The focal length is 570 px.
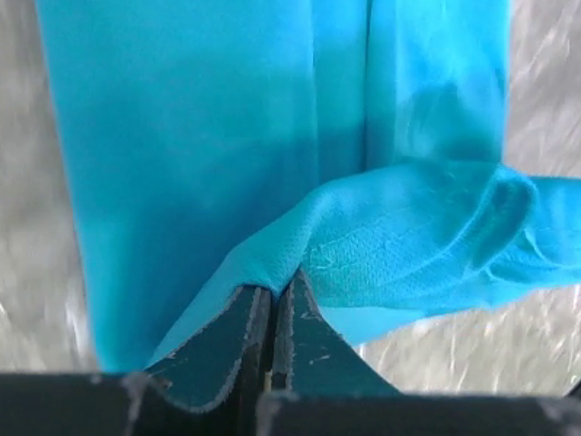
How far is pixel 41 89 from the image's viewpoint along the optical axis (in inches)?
7.41

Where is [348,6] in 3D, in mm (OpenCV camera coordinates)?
(24, -88, 236)

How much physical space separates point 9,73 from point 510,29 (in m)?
0.256

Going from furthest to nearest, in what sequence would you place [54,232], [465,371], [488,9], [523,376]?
[523,376], [465,371], [488,9], [54,232]

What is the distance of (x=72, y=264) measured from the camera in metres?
0.208

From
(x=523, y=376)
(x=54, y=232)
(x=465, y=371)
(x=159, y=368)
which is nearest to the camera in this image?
(x=159, y=368)

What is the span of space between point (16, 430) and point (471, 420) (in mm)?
26

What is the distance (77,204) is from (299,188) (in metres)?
0.084

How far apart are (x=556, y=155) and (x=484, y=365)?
14.7cm

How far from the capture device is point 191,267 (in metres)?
0.215

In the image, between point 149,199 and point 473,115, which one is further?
point 473,115

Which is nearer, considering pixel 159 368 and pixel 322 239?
pixel 159 368

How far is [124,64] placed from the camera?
0.191 meters

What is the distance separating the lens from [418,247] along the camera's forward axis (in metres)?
0.170

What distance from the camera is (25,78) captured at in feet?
0.607

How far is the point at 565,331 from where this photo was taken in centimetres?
43.4

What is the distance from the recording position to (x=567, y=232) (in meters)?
0.215

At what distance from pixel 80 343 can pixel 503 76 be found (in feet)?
0.802

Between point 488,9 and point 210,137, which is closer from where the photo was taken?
point 210,137

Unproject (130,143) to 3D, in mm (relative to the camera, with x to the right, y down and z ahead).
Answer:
(-55, -26, 199)

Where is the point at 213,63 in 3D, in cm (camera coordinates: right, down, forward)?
(-2.8, -5.5, 20.5)

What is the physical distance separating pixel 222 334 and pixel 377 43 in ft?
0.605

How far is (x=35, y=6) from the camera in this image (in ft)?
0.589
